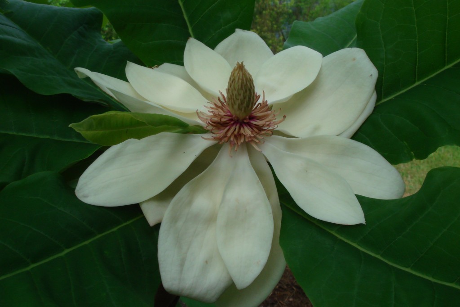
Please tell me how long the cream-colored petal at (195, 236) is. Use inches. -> 3.8
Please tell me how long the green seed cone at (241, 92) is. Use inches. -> 1.6
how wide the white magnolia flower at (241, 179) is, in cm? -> 20.9
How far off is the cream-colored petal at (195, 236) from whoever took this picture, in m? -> 0.368
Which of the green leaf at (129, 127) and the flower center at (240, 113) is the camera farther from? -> flower center
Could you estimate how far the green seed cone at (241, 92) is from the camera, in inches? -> 16.1
